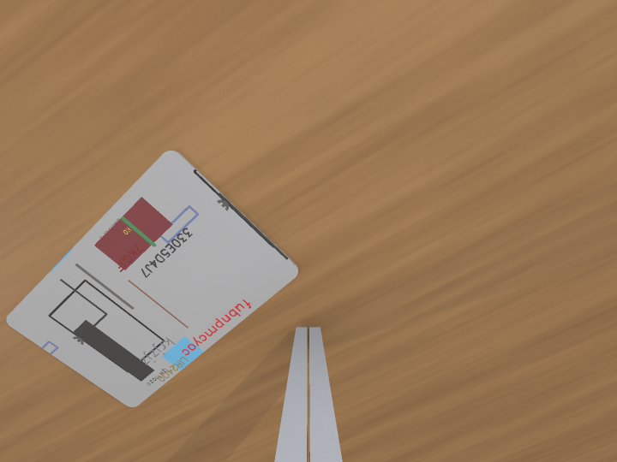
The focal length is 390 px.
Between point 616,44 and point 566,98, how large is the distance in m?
0.016

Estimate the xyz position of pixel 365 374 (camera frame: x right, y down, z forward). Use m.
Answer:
(0.021, 0.052, 0.143)

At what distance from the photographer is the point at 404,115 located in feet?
0.354

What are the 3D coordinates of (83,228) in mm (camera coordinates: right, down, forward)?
(-68, -1, 120)

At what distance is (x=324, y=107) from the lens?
0.107 meters

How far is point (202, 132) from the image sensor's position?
109mm

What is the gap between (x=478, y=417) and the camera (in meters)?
0.151

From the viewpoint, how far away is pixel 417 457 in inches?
6.27

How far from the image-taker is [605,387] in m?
0.146

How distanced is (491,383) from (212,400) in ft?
0.339

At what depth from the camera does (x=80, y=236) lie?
0.396 feet

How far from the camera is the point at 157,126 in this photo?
0.355 ft

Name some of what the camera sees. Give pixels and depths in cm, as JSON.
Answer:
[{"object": "card", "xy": [153, 283], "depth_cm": 12.6}]
